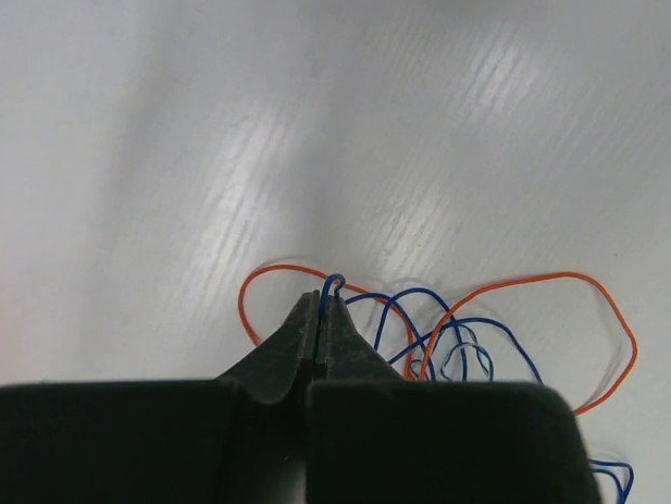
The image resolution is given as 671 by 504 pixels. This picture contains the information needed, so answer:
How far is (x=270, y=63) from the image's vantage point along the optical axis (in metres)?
0.15

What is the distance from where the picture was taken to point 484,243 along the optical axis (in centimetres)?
17.5

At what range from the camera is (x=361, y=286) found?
180 millimetres

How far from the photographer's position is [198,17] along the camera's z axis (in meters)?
0.15

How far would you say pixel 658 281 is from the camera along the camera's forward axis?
183mm

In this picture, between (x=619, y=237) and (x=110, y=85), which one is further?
(x=619, y=237)

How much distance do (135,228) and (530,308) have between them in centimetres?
17.0

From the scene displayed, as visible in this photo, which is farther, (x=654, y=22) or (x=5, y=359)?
(x=5, y=359)

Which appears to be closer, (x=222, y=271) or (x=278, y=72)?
(x=278, y=72)

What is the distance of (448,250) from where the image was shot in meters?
0.18

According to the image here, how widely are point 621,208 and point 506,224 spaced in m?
0.05

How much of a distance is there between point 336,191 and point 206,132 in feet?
0.18

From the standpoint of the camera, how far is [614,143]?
0.536 ft

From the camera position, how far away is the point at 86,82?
15.3 cm

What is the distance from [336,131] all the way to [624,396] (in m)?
0.19

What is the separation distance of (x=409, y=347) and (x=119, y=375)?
0.430 feet

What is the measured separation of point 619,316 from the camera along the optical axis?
18.7cm

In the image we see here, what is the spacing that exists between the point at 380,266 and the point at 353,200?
0.03 meters

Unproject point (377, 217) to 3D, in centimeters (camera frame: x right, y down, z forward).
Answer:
(1.7, -1.4, 17.1)

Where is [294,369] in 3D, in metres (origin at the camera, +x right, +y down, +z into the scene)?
(-0.008, 0.023, 0.083)

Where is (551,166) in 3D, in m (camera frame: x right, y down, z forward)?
(0.085, -0.034, 0.166)
